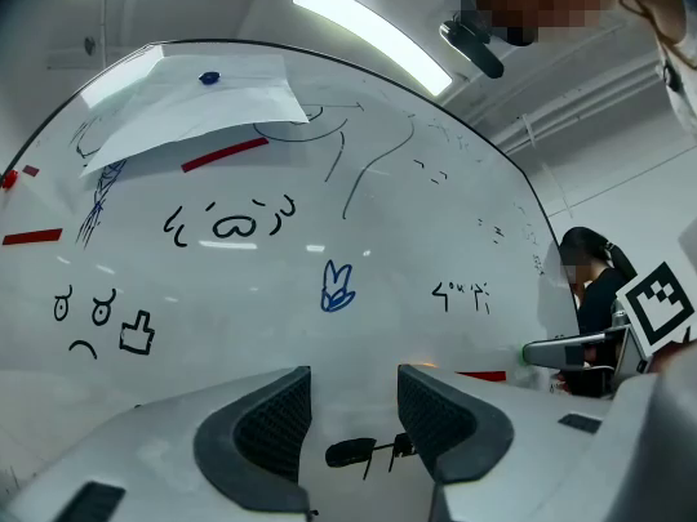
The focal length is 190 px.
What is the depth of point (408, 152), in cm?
23.5
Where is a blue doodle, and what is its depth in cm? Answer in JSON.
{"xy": [338, 297], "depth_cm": 13.3}
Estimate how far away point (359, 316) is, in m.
0.13
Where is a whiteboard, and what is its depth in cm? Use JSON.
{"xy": [364, 240], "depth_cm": 15.7}
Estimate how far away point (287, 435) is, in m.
0.08
